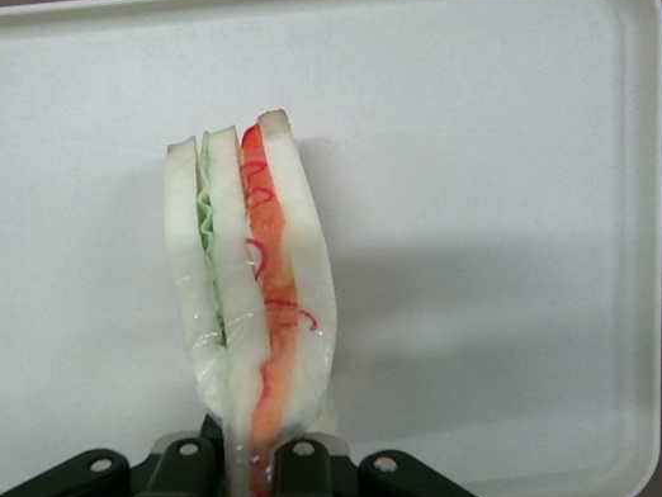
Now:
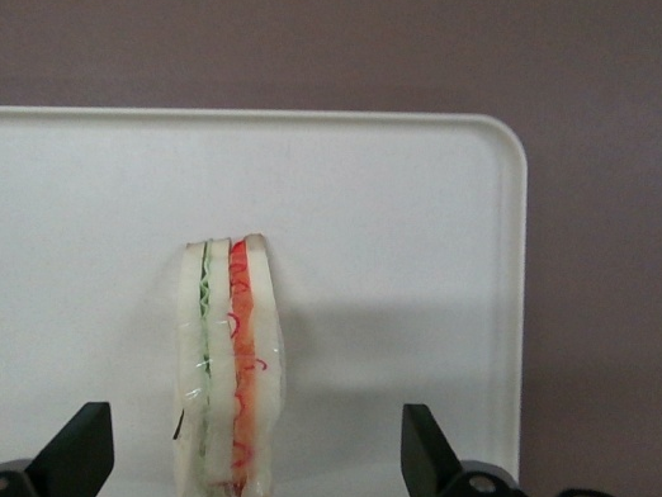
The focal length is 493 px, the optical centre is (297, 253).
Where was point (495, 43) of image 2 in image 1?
out of view
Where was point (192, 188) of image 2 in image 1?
[207, 100]
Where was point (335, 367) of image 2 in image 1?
[412, 316]
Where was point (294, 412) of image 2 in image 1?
[365, 377]
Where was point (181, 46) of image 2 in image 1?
out of view
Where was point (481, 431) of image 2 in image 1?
[606, 385]
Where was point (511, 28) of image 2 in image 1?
out of view
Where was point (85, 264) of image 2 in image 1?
[85, 212]
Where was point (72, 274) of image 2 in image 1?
[71, 226]
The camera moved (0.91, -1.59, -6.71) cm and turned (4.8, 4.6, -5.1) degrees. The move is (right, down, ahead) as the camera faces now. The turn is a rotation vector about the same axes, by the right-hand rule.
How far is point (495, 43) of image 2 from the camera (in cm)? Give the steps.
In image 1: out of view, so can't triangulate
Depth by eye: about 30.4 cm
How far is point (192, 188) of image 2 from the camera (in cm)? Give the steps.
In image 1: (207, 100)
Lens distortion: small
With the camera's turn undone = (207, 100) rotated by (-4.8, -4.6, 5.1) degrees = (180, 133)
Disparity in y = 133 - 188 = -55 px
Pixels from centre = 133 - 253 = -120 px
Depth = (focal length * move down - pixels from centre * move ahead) / disparity = (493 * (-1.59) - (-120) * (-6.71)) / (-55) = (-783.87 - 805.2) / (-55) = -1589.07 / (-55) = 28.9 cm
